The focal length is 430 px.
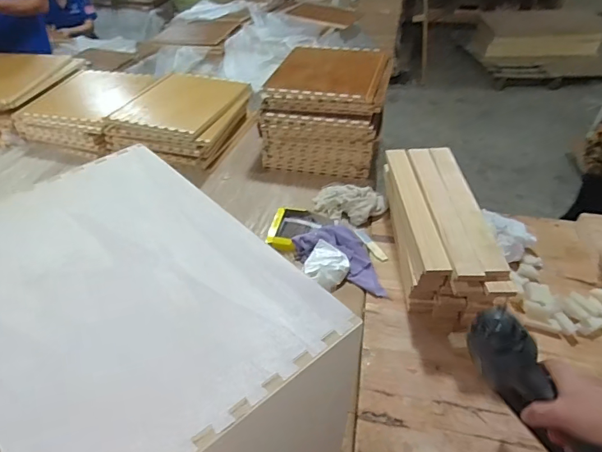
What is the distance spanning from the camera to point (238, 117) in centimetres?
134.9

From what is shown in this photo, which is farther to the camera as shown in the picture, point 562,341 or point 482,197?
point 482,197

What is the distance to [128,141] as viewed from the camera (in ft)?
3.607

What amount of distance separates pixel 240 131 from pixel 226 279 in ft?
3.250

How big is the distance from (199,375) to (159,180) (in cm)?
25.7

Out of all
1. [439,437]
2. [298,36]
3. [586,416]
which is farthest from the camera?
[298,36]

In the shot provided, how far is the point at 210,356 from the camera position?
1.077ft

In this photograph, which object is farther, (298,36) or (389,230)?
(298,36)

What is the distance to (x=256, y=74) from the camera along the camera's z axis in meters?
1.716

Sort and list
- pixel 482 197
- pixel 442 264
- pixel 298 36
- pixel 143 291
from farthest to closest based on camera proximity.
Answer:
pixel 482 197 > pixel 298 36 > pixel 442 264 > pixel 143 291

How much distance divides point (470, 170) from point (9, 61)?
2.320 m

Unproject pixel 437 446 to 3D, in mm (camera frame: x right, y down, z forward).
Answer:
(188, 306, 602)

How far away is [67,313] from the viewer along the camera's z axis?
34.6 centimetres

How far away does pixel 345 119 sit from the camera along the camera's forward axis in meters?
1.044

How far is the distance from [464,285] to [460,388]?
160 mm

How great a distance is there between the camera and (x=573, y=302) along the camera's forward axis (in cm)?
79.6

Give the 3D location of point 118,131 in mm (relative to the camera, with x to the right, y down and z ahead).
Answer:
(-478, -246, 1101)

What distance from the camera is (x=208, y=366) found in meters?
0.323

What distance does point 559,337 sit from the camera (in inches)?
29.82

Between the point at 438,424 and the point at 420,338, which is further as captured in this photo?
the point at 420,338

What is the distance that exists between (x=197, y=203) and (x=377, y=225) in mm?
577

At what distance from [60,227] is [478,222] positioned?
0.634 m

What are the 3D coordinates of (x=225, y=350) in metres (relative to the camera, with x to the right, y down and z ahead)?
(-0.060, 0.098, 0.333)
